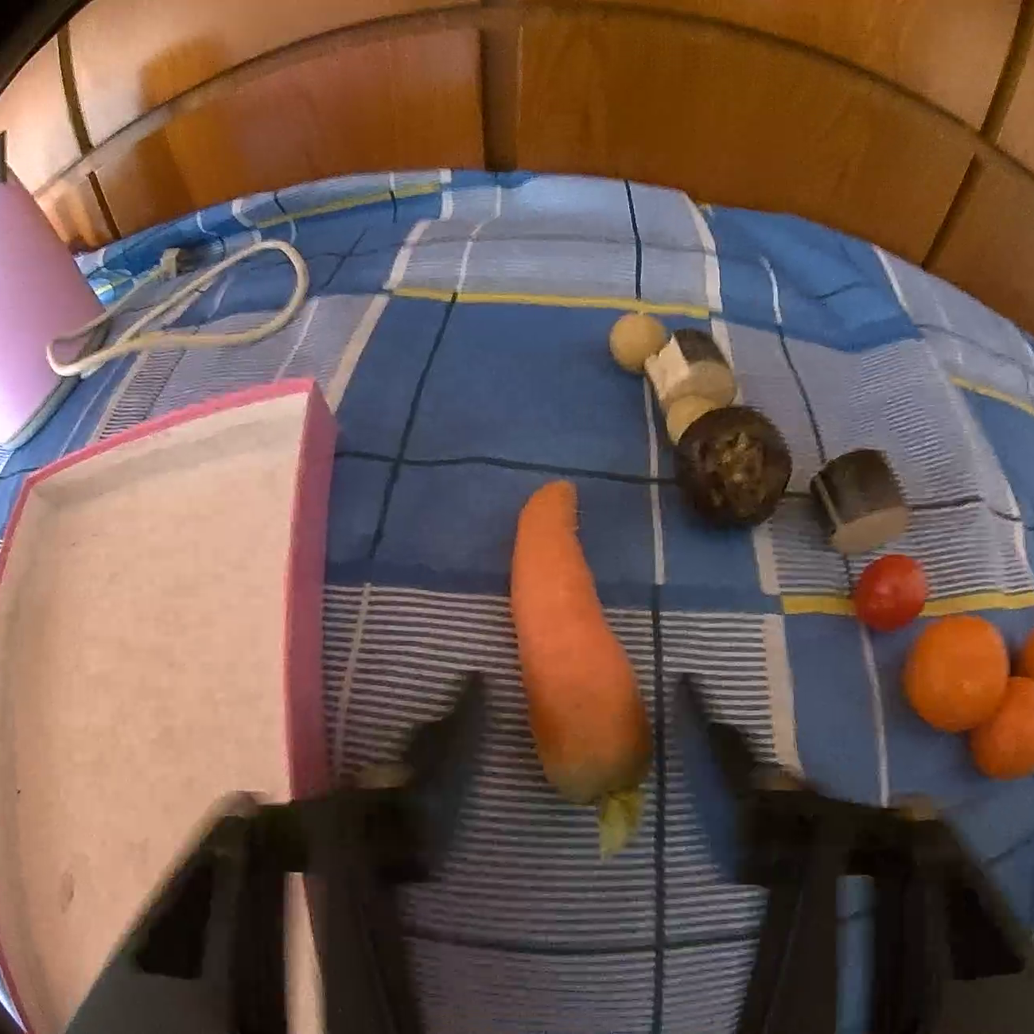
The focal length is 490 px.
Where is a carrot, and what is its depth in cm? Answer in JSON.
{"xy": [588, 716], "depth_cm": 11.1}
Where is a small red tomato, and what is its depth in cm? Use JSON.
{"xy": [888, 597], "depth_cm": 14.2}
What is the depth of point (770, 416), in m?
0.20
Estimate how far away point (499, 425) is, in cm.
18.3
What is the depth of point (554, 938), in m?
0.10
